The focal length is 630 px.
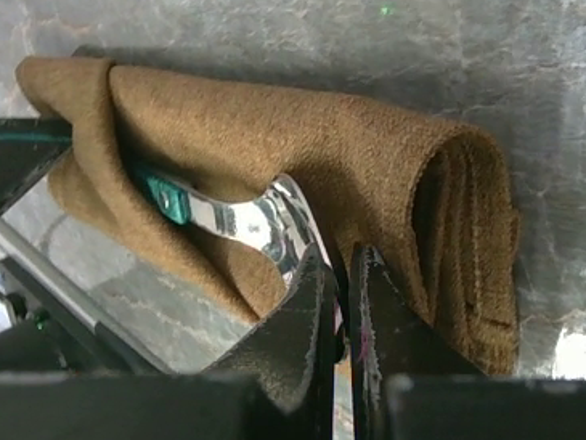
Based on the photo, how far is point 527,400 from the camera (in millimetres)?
33

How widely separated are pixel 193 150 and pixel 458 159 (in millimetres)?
99

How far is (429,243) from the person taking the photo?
5.60 inches

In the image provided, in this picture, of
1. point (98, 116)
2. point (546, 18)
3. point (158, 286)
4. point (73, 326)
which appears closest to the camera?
point (546, 18)

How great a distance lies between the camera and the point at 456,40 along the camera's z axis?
0.14 meters

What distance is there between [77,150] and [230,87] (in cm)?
11.4

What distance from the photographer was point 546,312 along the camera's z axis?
0.15m

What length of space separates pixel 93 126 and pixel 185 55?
0.172 ft

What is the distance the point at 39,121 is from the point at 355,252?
20.5 cm

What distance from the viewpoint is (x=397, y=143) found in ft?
0.43

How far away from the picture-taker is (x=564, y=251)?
14.2 cm

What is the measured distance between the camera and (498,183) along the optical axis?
140mm

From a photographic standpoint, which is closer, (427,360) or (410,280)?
(427,360)

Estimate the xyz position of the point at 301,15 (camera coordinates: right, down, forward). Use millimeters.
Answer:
(2, -59, 177)

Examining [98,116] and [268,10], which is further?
[98,116]

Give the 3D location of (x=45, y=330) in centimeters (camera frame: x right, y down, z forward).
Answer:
(-16.8, 7.4, 45.4)

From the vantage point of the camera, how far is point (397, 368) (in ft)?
0.26

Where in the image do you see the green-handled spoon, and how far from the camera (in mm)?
(222,214), 201 mm
